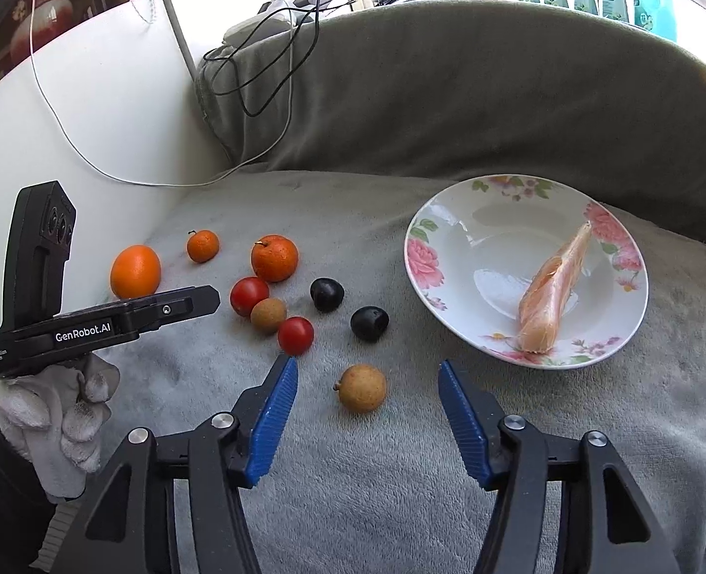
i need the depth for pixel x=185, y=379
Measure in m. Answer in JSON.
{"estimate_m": 0.202}
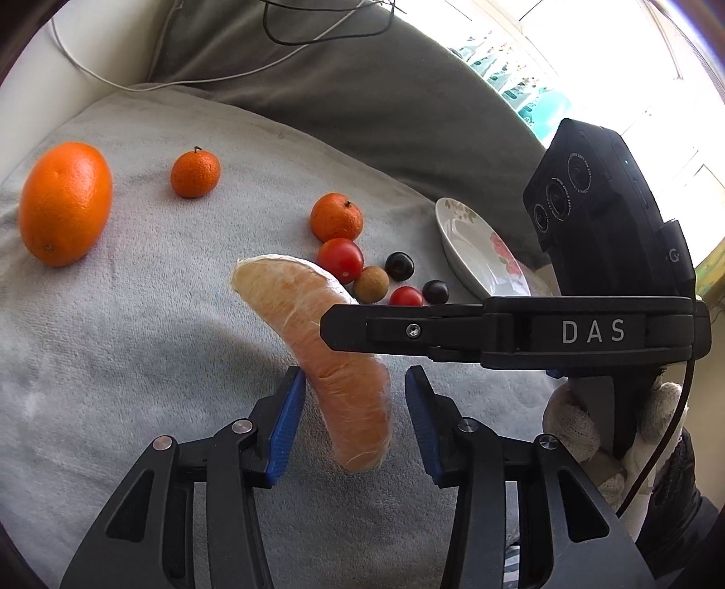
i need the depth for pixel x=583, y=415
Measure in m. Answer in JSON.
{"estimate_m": 0.079}
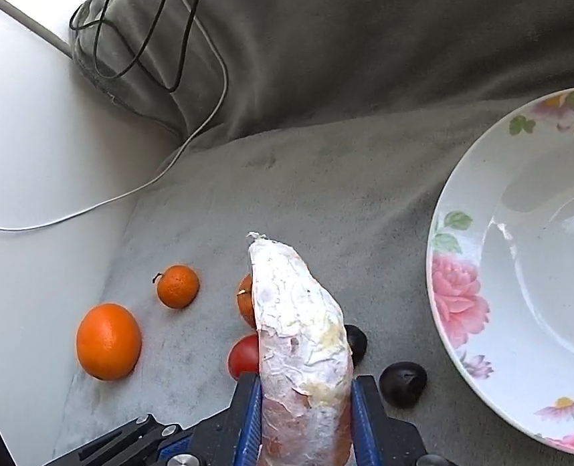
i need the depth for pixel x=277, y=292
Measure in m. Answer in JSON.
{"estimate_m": 0.120}
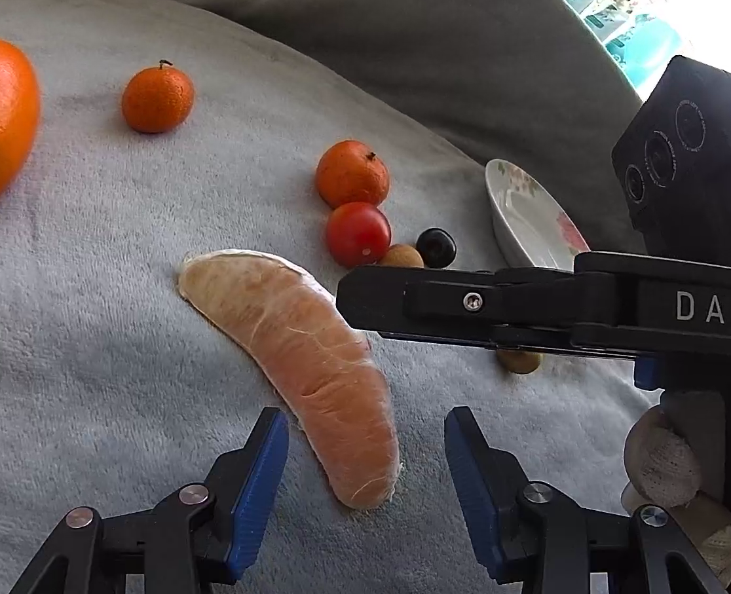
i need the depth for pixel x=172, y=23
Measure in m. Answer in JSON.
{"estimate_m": 0.215}
